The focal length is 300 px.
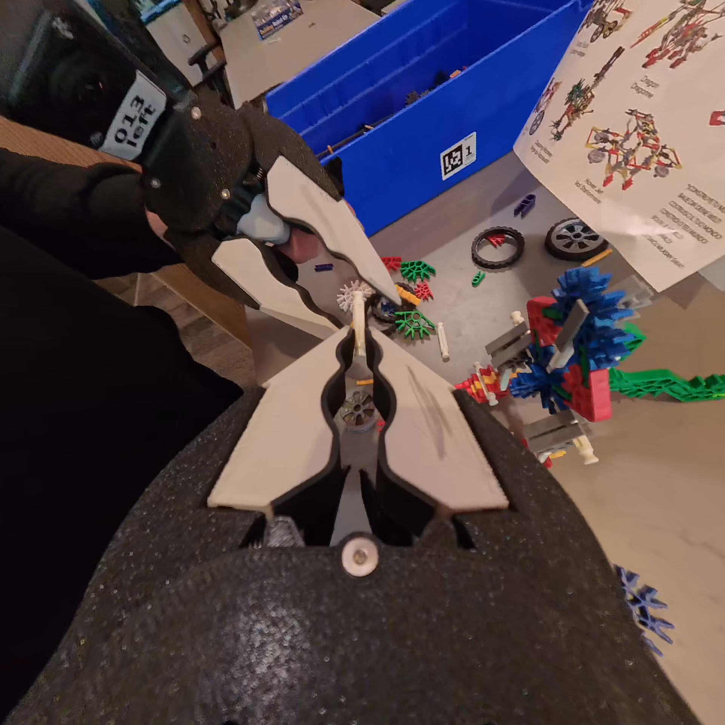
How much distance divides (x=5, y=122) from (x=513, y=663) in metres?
0.81

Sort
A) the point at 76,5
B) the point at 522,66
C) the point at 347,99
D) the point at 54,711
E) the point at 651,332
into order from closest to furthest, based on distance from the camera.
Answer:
1. the point at 54,711
2. the point at 76,5
3. the point at 651,332
4. the point at 522,66
5. the point at 347,99

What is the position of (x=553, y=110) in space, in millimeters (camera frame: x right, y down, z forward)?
(123, -163, 196)

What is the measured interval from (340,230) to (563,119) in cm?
15.9

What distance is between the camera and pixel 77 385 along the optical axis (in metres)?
0.19

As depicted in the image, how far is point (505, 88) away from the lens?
0.911ft

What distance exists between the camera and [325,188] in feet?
0.53

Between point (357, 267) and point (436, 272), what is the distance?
0.16 metres

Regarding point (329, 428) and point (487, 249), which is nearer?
point (329, 428)

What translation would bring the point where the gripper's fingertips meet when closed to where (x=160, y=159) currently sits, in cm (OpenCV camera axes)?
(-11.3, -9.9, 1.7)

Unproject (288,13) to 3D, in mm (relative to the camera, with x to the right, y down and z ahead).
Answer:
(-341, -1603, 1396)

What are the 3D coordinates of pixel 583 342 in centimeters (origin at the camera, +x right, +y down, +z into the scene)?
(8.4, -0.8, 11.5)

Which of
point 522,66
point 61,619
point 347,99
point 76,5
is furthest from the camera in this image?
point 347,99

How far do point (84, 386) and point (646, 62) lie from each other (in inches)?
14.46

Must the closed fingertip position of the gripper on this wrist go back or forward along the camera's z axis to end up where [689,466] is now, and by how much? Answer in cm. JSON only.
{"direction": "forward", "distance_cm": 2.3}

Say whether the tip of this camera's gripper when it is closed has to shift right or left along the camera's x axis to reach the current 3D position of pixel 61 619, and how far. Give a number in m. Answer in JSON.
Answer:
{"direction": "left", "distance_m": 0.156}

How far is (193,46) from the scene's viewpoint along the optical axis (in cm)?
403.5

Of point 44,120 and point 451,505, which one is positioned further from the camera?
point 44,120

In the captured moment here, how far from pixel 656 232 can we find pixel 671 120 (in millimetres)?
53

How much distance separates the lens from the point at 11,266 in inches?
7.36

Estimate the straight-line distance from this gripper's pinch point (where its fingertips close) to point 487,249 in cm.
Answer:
20.5

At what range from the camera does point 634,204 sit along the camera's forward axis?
0.16 meters

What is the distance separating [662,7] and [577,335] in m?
0.18

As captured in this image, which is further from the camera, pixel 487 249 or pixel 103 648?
pixel 487 249

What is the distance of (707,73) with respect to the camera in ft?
0.45

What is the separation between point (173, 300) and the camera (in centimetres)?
227.9

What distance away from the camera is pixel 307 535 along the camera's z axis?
8.83 inches
